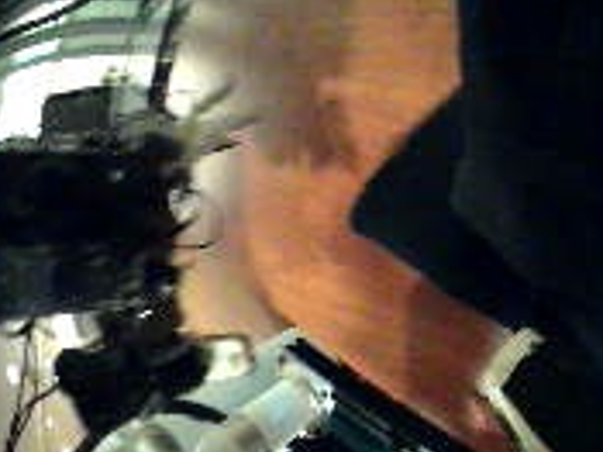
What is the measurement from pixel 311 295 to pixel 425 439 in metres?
0.279

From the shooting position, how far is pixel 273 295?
342 millimetres

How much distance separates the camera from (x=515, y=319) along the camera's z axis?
0.391 feet

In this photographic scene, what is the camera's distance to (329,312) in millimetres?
270

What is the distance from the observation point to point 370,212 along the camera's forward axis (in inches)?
7.55

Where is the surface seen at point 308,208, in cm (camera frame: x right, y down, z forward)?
(0.7, -1.8, 27.1)

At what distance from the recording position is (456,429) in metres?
0.167

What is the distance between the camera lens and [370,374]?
0.786 ft

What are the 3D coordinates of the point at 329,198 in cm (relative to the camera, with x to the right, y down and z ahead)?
(2.5, -2.6, 24.9)

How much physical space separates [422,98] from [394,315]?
0.592 feet

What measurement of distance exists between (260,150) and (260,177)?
0.106ft

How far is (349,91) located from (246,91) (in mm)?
168

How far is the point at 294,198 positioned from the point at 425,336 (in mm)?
190

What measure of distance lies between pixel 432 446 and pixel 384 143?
1.312 ft

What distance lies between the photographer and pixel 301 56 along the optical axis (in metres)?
0.258

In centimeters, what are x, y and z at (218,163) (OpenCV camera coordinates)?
(-12.5, -9.3, 40.1)

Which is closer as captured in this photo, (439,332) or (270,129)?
(439,332)

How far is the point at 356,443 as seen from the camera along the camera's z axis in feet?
1.144

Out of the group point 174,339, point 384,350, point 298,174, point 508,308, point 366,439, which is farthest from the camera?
point 366,439

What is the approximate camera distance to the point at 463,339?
0.162 metres

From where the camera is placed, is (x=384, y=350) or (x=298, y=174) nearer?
(x=384, y=350)

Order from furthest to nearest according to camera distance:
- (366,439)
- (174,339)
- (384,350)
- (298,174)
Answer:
1. (366,439)
2. (298,174)
3. (384,350)
4. (174,339)

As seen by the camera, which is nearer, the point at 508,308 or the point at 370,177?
the point at 508,308
